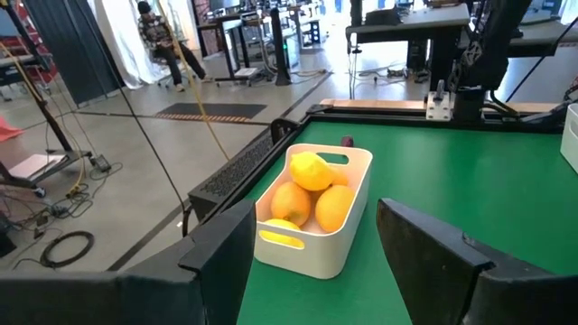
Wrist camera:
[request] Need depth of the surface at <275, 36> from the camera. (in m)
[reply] 3.64
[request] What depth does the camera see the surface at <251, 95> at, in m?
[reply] 3.75
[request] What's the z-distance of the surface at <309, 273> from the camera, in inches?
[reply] 14
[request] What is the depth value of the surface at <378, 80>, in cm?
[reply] 345
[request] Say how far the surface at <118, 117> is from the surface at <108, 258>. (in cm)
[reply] 276
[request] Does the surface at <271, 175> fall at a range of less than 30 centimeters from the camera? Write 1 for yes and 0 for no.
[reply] 0
